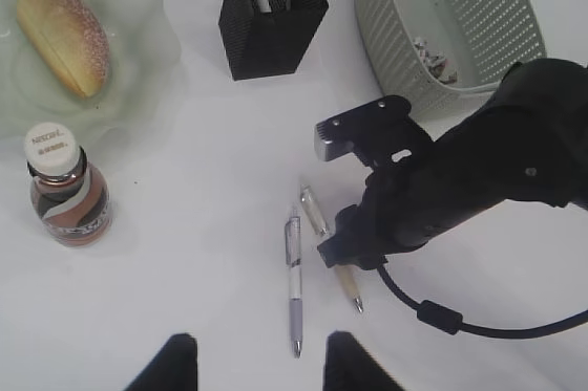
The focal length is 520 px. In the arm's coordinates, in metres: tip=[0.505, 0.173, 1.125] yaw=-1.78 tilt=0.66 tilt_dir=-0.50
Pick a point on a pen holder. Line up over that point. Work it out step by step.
Pen holder: pixel (267, 44)
Spot straight below the gripper: (167, 370)
Offset right in the picture ≈ 0.075 m
Offset up in the picture ≈ 0.304 m
Picture right, in the arm's axes = (cos(yaw), sin(yaw)) = (cos(-1.78), sin(-1.78)) = (-0.208, -0.978)
Picture up, in the arm's axes = (-sin(yaw), cos(yaw)) = (0.978, -0.208)
Move = offset right × picture right + offset up × picture up = 0.075 × (-0.208, -0.978) + 0.304 × (0.978, -0.208) = (0.282, -0.137) m
Target = tip + move = (0.505, 0.173) + (0.282, -0.137) = (0.787, 0.036) m
Length of the move = √(0.282² + (-0.137)²) = 0.314 m
Already lined up (within 0.02 m)? 0.314 ≥ 0.02, so no
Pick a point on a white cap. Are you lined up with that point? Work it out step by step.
White cap: pixel (53, 149)
Spot straight below the gripper: (167, 370)
Offset right in the picture ≈ -0.088 m
Offset up in the picture ≈ 0.134 m
Picture right, in the arm's axes = (cos(yaw), sin(yaw)) = (cos(-1.78), sin(-1.78)) = (-0.208, -0.978)
Picture up, in the arm's axes = (-sin(yaw), cos(yaw)) = (0.978, -0.208)
Move = offset right × picture right + offset up × picture up = -0.088 × (-0.208, -0.978) + 0.134 × (0.978, -0.208) = (0.149, 0.058) m
Target = tip + move = (0.505, 0.173) + (0.149, 0.058) = (0.654, 0.231) m
Length of the move = √(0.149² + 0.058²) = 0.160 m
Lined up (within 0.02 m)? 0.160 ≥ 0.02, so no
